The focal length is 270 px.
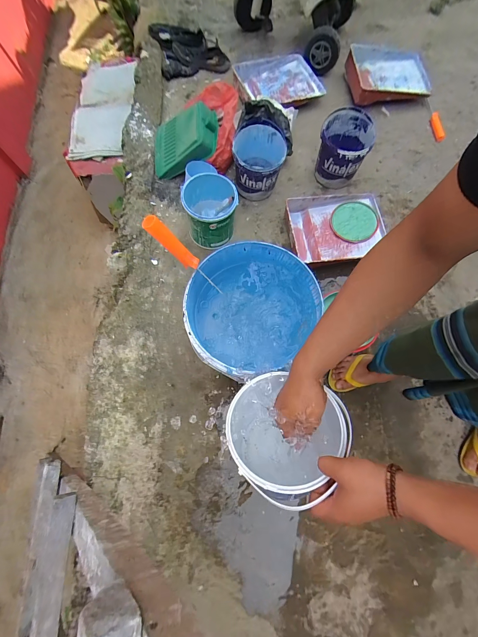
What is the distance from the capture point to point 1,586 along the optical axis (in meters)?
1.614

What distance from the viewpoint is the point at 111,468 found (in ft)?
2.577

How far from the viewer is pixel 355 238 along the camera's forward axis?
3.335 feet

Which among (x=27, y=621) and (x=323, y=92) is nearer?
(x=27, y=621)

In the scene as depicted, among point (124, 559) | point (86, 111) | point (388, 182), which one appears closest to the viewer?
point (124, 559)

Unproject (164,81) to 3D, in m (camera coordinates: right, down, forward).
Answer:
(-0.378, -1.211, 1.356)

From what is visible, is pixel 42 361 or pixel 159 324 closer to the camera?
pixel 159 324

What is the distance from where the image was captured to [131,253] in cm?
101.1

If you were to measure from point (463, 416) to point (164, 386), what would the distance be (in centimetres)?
87.5

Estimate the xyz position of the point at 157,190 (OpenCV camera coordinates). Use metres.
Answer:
(-0.343, -0.538, 1.116)

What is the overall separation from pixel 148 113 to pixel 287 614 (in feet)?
6.310

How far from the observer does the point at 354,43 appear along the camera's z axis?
124.9cm

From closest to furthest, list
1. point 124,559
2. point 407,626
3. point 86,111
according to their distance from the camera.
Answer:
point 124,559
point 407,626
point 86,111

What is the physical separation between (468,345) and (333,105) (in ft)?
3.995

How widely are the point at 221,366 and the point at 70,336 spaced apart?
202.6cm

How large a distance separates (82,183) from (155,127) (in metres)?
1.104

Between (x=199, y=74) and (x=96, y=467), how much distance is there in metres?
1.800

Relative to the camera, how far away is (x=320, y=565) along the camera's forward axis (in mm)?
771

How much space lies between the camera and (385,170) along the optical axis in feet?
3.693

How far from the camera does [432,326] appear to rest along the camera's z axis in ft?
1.930

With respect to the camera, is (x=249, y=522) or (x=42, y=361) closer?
(x=249, y=522)

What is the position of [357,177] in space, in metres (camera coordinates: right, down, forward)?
(0.498, -0.591, 1.113)

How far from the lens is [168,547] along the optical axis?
0.758 meters
